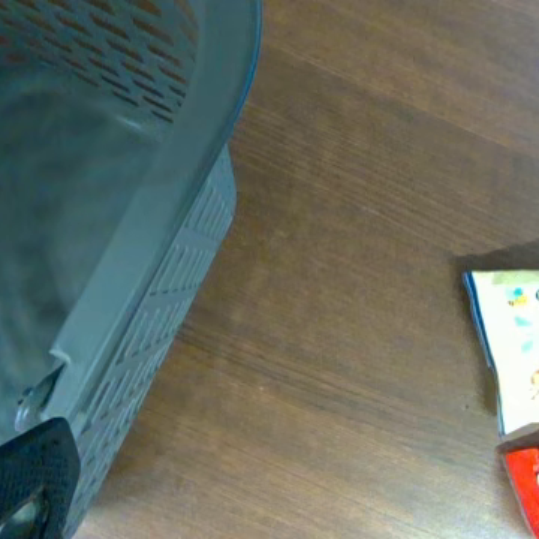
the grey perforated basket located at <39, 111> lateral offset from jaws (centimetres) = 23.4 left
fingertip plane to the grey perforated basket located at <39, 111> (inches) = 13.7
